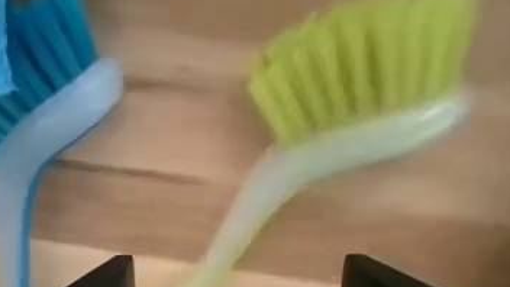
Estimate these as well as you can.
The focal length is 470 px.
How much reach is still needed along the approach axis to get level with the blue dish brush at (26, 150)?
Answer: 5.7 centimetres.
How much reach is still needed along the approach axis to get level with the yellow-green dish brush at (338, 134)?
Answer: 5.0 centimetres.
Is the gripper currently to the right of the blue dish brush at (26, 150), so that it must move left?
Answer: Yes.
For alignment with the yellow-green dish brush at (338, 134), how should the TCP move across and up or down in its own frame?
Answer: Right: 3.3 centimetres, up: 2.0 centimetres.
